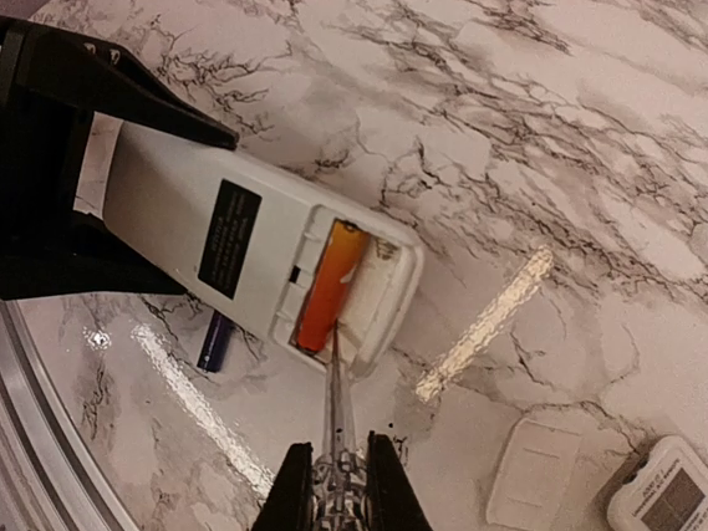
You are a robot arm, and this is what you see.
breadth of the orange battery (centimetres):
1
